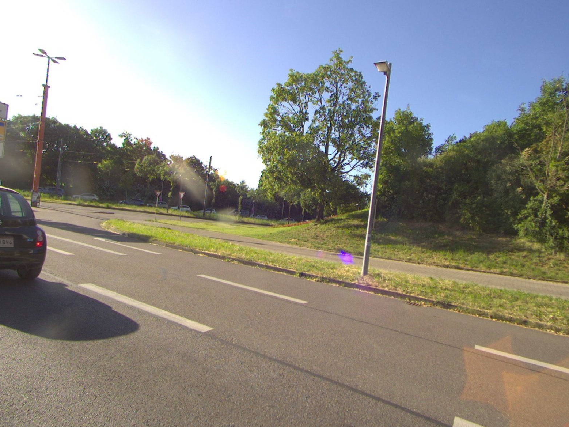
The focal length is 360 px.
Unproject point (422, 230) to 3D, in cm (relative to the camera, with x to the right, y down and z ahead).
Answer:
(753, 91, 2006)

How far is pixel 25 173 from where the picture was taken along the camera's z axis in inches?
2444

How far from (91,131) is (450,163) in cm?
7435

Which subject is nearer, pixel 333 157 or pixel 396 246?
pixel 396 246

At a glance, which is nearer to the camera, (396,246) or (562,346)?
(562,346)

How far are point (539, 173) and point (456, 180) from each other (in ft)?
17.5

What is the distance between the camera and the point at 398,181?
74.4 ft

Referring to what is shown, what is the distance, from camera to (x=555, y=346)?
6.61 m

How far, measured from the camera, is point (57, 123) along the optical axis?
68.3 meters

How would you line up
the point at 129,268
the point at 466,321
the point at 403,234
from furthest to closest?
the point at 403,234, the point at 129,268, the point at 466,321

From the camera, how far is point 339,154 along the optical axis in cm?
2233

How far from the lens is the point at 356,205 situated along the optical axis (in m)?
46.8

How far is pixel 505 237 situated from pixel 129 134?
75.2 metres

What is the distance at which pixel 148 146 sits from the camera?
76702 mm

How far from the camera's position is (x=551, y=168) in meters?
17.0

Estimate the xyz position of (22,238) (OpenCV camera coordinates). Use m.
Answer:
(-4.16, 0.38, 5.54)

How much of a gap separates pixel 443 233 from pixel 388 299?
11779mm

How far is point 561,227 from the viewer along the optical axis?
1606 centimetres

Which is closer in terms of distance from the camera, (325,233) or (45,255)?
(45,255)

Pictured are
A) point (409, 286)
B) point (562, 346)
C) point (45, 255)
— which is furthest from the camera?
point (409, 286)

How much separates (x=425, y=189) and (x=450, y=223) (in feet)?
9.06

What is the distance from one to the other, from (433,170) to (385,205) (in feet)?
11.1

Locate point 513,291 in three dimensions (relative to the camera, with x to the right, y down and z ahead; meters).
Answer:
(6.28, 2.06, 10.13)
